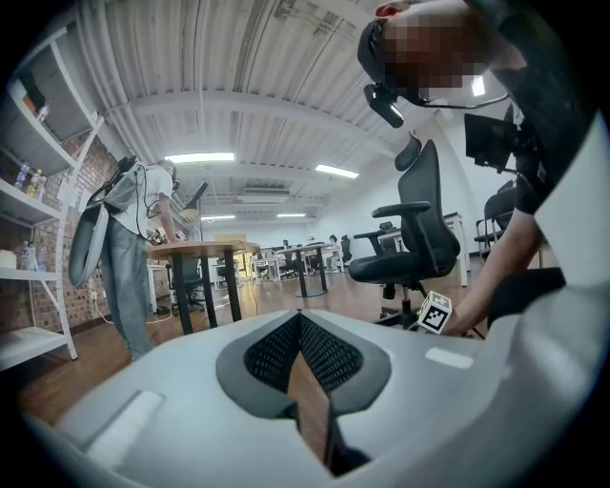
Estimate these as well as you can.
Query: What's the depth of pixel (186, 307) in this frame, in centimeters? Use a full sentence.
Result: In camera coordinates, pixel (186, 307) has a depth of 81.2 centimeters.
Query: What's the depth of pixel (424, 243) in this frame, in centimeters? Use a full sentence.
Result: In camera coordinates, pixel (424, 243) has a depth of 43.9 centimeters.
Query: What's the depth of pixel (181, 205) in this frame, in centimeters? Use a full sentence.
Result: In camera coordinates, pixel (181, 205) has a depth of 343.1 centimeters.
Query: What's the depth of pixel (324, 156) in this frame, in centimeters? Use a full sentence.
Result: In camera coordinates, pixel (324, 156) has a depth of 331.6 centimeters.
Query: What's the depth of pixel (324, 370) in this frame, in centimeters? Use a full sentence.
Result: In camera coordinates, pixel (324, 370) has a depth of 7.5 centimeters.
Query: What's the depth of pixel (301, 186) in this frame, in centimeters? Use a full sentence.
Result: In camera coordinates, pixel (301, 186) has a depth of 449.9 centimeters.
